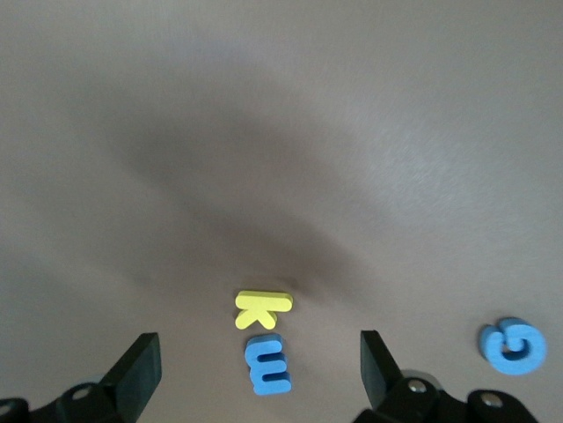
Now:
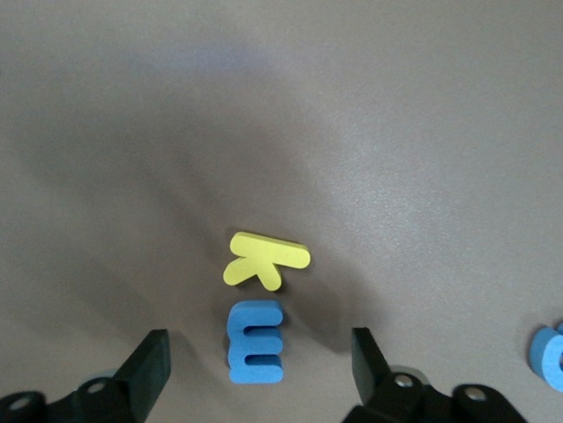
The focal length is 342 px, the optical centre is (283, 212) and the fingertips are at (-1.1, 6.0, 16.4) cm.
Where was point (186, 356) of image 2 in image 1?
[222, 381]
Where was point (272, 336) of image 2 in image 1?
[278, 359]
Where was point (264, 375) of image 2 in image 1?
[278, 387]
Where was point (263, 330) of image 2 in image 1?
[271, 356]
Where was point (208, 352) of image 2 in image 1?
[236, 377]
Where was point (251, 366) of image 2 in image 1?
[267, 382]
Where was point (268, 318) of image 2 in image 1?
[273, 348]
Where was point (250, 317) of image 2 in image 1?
[260, 349]
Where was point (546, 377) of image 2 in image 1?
[493, 364]
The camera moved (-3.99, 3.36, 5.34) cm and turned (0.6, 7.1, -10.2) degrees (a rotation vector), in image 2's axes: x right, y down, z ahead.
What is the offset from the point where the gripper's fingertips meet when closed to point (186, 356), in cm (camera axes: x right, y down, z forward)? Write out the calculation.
Match in image 1: (222, 381)
Lens distortion: small
Without the rotation = (222, 381) rotated by (-0.6, -7.1, 10.2) degrees = (146, 374)
Disparity in x = 146 - 186 = -40 px
Pixels from centre = 146 - 283 = -137 px
Depth = (focal length · move right - pixels from centre · move ahead) / disparity = (342 · (-3.99) - (-137) · 5.34) / (-40) = (-1364.58 - (-731.58)) / (-40) = -633 / (-40) = 15.8 cm
Right of the camera = (x - centre x) · depth / focal length = (186 - 283) · 15.8 / 342 = -4.5 cm
Down from the camera = (y - centre y) · depth / focal length = (356 - 212) · 15.8 / 342 = 6.7 cm
From the fingertips = (right, down, depth) - fingertips = (-4.5, 6.7, 15.8) - (-1.1, 6.0, 16.4) = (-3.4, 0.7, -0.6) cm
Would closing now pinch that exact spot? maybe
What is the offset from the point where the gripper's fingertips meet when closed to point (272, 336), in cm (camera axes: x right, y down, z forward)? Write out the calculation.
Match in image 1: (278, 359)
Lens distortion: small
Without the rotation = (278, 359) rotated by (-0.6, -7.1, 10.2) degrees = (208, 358)
Disparity in x = 208 - 272 = -64 px
Pixels from centre = 208 - 283 = -75 px
Depth = (focal length · move right - pixels from centre · move ahead) / disparity = (342 · (-3.99) - (-75) · 5.34) / (-64) = (-1364.58 - (-400.5)) / (-64) = -964.08 / (-64) = 15.1 cm
Right of the camera = (x - centre x) · depth / focal length = (272 - 283) · 15.1 / 342 = -0.5 cm
Down from the camera = (y - centre y) · depth / focal length = (336 - 212) · 15.1 / 342 = 5.5 cm
From the fingertips = (right, down, depth) - fingertips = (-0.5, 5.5, 15.1) - (-1.1, 6.0, 16.4) = (0.6, -0.5, -1.3) cm
Would closing now pinch that exact spot? yes
